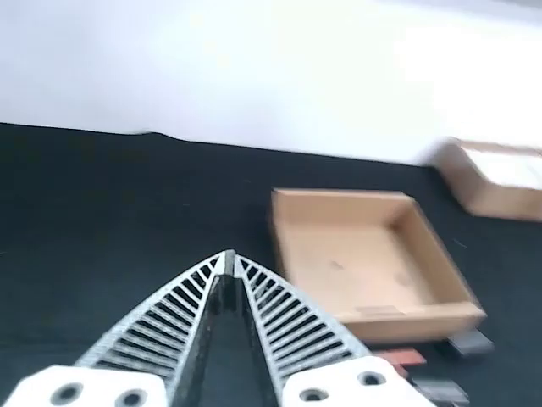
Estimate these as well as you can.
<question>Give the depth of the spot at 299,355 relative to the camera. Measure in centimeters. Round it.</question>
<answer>The camera is 9cm from the spot at 299,355.</answer>
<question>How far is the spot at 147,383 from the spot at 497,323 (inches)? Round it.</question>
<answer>The distance is about 17in.</answer>
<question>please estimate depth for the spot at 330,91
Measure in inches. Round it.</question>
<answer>The depth is 21in.</answer>
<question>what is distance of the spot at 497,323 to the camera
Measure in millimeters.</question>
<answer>Estimated at 397mm.</answer>
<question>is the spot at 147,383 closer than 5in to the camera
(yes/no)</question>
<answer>Yes.</answer>
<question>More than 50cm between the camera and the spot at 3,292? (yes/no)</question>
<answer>No.</answer>
